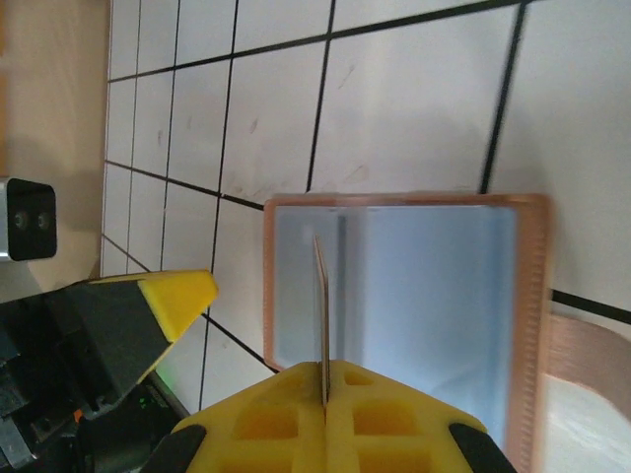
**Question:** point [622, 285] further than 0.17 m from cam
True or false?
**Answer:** False

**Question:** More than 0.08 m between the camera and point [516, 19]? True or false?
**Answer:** True

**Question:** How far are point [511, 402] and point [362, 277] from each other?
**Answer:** approx 0.077 m

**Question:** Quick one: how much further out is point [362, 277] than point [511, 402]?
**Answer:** It's 0.046 m farther away.

